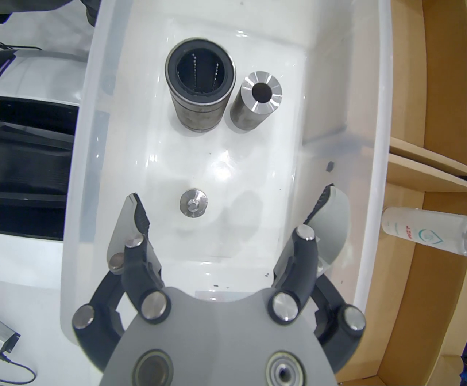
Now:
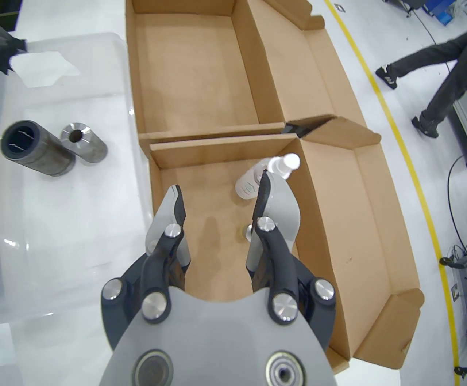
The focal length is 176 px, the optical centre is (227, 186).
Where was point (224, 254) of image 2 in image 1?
hidden
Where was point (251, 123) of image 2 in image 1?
[415, 145]
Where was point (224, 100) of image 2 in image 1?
[398, 104]
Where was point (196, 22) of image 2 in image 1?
out of view
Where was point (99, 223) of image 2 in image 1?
[229, 209]
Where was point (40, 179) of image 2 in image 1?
[172, 127]
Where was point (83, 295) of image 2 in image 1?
[189, 284]
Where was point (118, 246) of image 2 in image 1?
[241, 242]
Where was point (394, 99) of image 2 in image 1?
out of view
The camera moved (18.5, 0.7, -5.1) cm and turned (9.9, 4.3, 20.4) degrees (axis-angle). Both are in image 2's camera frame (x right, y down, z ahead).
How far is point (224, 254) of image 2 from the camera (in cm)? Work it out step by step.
In image 1: hidden, so can't triangulate
Depth by eye ≈ 26.7 cm
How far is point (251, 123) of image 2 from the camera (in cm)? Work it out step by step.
In image 1: (415, 145)
Lens distortion: too large to triangulate
Depth by eye ≈ 32.3 cm
